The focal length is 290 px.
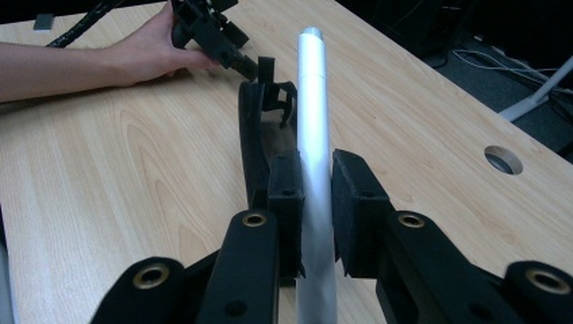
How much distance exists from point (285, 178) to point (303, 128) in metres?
0.04

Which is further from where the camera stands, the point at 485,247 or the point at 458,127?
the point at 458,127

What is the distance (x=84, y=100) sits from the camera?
0.35 metres

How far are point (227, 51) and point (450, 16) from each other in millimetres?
1609

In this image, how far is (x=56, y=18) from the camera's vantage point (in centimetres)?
45.5

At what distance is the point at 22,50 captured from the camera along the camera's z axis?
0.971 ft

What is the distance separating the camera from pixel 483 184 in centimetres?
35.6

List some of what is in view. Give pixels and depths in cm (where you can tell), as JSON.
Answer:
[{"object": "pencil case", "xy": [261, 128]}, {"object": "pen", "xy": [314, 135], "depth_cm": 12.1}]

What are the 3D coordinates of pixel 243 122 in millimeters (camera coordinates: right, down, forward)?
(-41, -38, 285)

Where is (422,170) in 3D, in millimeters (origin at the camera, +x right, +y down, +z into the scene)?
(166, 11, 357)

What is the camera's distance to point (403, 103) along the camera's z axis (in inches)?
17.18

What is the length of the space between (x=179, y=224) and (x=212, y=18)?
25.4cm

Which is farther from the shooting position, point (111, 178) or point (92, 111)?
point (92, 111)

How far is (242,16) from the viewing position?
0.54 metres

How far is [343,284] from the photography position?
26.0 centimetres

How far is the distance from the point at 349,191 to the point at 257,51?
43.4 cm

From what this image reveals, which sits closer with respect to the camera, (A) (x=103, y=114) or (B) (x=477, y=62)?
(A) (x=103, y=114)

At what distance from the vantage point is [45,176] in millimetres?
286
